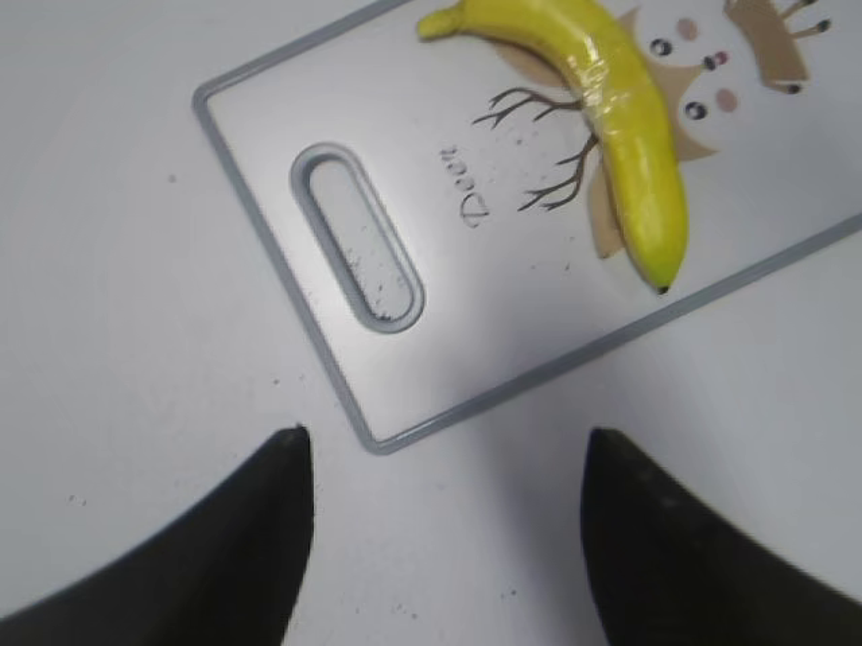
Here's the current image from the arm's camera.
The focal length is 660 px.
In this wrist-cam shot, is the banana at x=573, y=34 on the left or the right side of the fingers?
Right
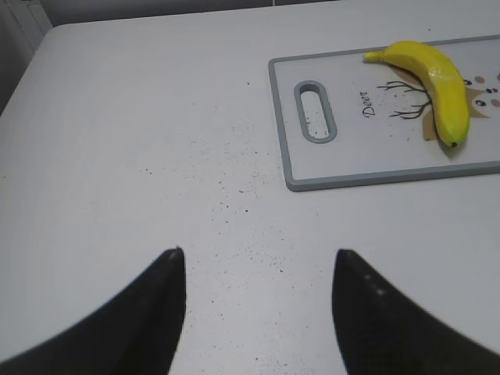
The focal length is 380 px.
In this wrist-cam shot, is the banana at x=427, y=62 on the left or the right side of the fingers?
Right
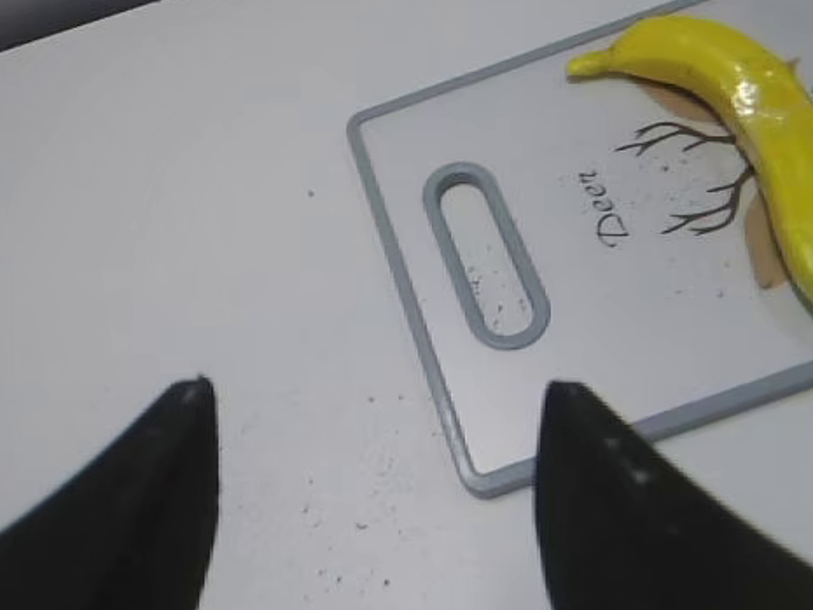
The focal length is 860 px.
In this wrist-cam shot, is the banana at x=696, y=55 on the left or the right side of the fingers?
Right
